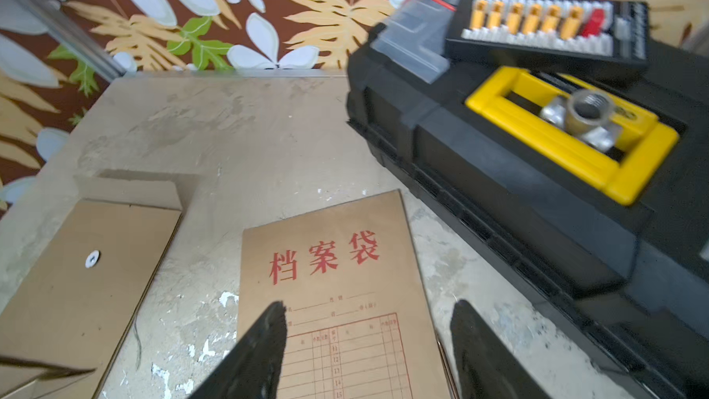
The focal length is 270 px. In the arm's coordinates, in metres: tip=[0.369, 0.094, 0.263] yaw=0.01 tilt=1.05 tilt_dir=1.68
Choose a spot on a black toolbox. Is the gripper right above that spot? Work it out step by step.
Black toolbox: pixel (542, 135)
Where the gripper would land: (404, 339)
Error right in the picture ≈ 0.117 m
Error up in the picture ≈ 0.114 m
Picture right, in the arm's axes = (cos(yaw), sin(yaw)) = (cos(0.01), sin(0.01)) = (1.000, 0.010)
Picture up, in the arm's axes = (-sin(yaw), cos(yaw)) = (-0.010, 1.000)
Move = error right × picture right + error up × picture up = 0.117 × (1.000, 0.010) + 0.114 × (-0.010, 1.000) = (0.116, 0.115) m
Goal = tip + move = (0.369, 0.094) + (0.116, 0.115) = (0.485, 0.209) m
Length of the move = √(0.116² + 0.115²) = 0.163 m
Lined up (within 0.02 m)? 0.163 ≥ 0.02, so no
